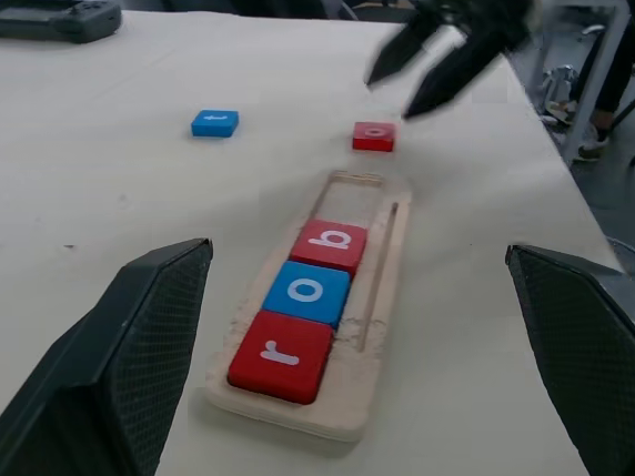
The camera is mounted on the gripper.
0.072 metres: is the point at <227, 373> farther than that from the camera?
Yes.
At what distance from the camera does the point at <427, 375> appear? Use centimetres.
17.9 centimetres or so.
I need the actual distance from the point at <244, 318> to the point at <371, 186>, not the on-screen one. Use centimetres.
It's about 13.6 centimetres.
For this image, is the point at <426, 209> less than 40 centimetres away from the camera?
Yes.
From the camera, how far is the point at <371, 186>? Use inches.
11.1 inches or so.
